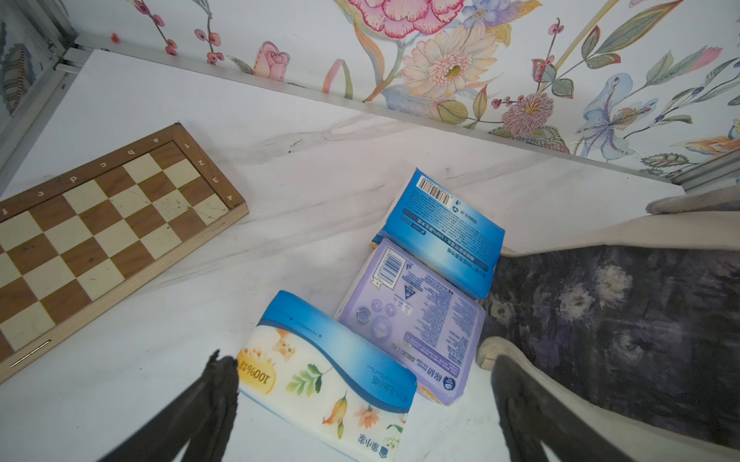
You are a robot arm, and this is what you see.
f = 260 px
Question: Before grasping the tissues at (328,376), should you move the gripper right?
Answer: no

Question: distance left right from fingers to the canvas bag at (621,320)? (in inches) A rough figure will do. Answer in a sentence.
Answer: Lining my fingers up with the canvas bag at (621,320) takes a sideways move of 8 in to the right.

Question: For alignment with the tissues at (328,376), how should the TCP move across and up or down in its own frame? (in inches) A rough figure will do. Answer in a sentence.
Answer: The sideways and vertical offset from the gripper's axis to the tissues at (328,376) is 1 in to the left and 4 in down.

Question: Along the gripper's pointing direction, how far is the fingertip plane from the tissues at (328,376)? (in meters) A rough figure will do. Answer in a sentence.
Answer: The remaining forward travel before the fingers are even with the tissues at (328,376) is 0.06 m.

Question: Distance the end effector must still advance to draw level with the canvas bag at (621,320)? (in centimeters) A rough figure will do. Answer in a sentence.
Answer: In the pointing direction, the distance still to close between the jaws and the canvas bag at (621,320) is 9 cm.

